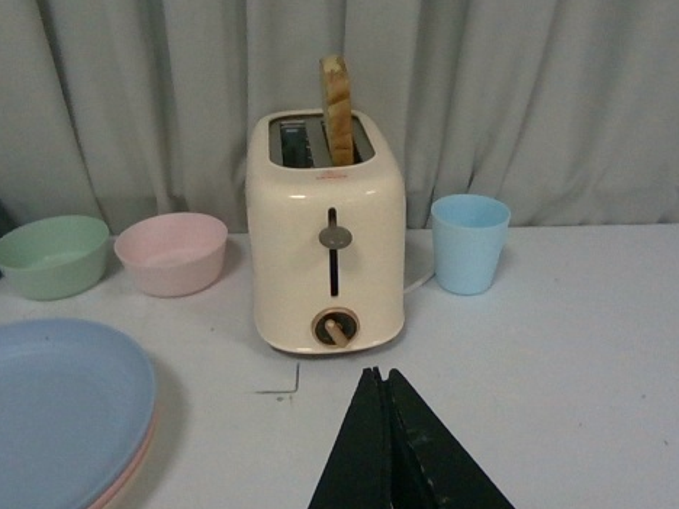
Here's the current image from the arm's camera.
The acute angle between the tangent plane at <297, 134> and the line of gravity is 87°.
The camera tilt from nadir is 60°.
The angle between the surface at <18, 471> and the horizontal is 3°.
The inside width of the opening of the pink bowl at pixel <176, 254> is 110mm.
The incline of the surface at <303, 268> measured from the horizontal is 88°.
